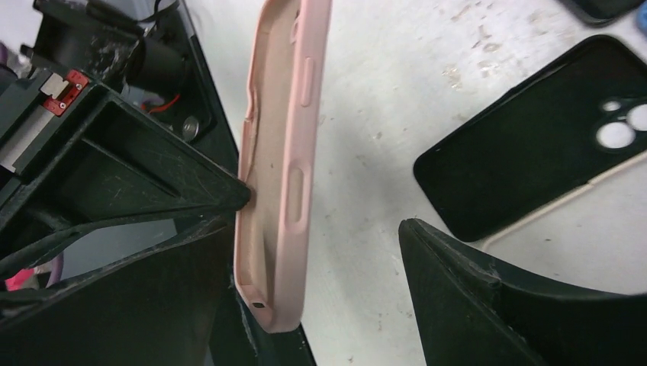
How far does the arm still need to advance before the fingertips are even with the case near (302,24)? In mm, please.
Something like 38 millimetres.
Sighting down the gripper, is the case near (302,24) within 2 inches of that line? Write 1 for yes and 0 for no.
0
